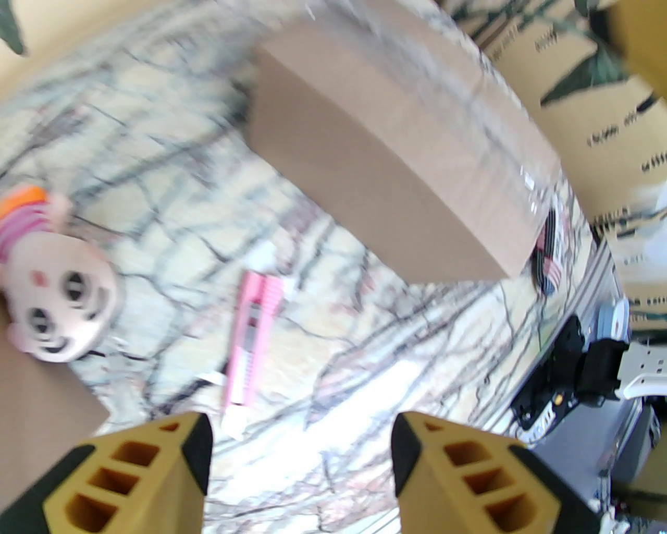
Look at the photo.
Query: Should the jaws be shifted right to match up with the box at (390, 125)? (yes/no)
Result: yes
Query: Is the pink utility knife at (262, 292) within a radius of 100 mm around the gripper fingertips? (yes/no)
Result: no
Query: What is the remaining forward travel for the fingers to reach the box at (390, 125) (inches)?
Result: 5.7 in.
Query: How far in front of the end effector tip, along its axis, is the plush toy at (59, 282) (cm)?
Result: Still 12.0 cm.
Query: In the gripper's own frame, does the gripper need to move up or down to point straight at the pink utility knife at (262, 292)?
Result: Move the gripper down.
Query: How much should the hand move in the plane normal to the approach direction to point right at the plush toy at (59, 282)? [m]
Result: It's 0.167 m to the left and 0.028 m down.
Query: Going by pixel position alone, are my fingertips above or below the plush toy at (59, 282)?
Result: The fingertips appear below the plush toy at (59, 282) in the photo.
